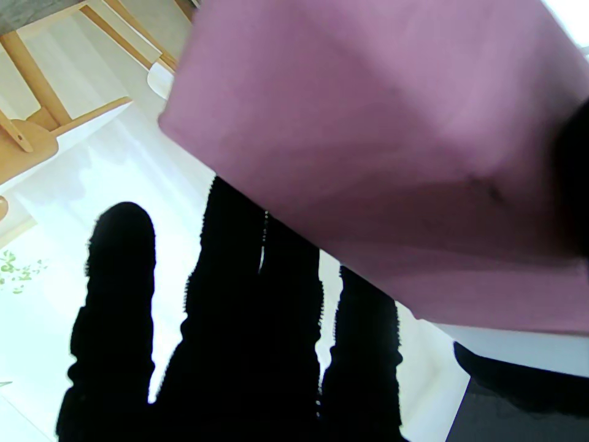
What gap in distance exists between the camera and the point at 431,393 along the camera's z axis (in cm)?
68.0

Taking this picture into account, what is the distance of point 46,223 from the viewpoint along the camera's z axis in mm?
324

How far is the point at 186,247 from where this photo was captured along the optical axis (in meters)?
0.39

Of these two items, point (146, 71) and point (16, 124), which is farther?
point (146, 71)

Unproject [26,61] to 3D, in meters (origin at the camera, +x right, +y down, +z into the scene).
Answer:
(-0.281, -0.168, 0.330)

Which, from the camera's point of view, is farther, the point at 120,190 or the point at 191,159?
the point at 191,159

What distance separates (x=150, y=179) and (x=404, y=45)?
37.7 centimetres

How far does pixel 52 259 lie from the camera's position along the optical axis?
323 millimetres

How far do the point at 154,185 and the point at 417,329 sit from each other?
0.55 m

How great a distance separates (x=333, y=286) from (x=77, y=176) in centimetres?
36.3

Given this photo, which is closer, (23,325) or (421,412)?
(23,325)

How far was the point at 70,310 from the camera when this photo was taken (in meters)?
0.33

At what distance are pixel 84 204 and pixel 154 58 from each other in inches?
7.71

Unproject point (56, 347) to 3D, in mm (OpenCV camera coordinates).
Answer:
(-241, 128, 320)

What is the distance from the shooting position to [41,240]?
320 mm

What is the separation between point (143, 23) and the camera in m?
0.40

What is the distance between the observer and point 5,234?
30.6cm
